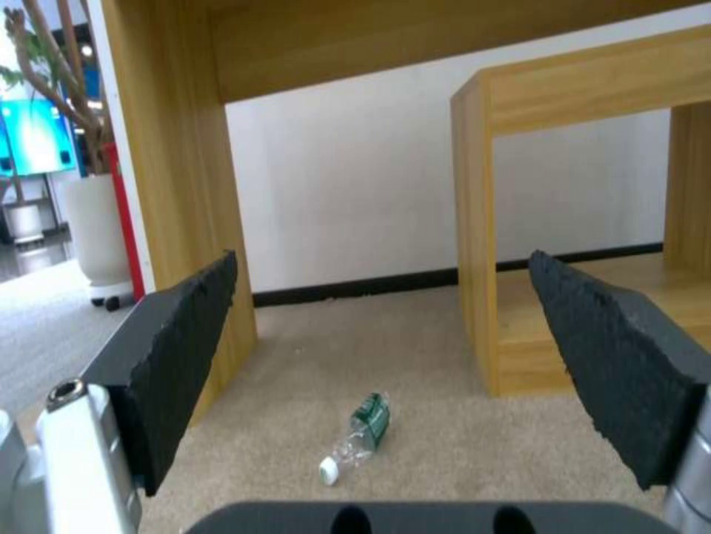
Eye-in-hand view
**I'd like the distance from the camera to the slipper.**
Not in the image.

**Pixel [688, 463] — depth?**
2.8 in.

**What's the depth of pixel [407, 332] in this frame?**
40.0 in.

**Locate a green-label bottle and estimate the distance from the camera (inches).**
[361, 436], 24.5 in

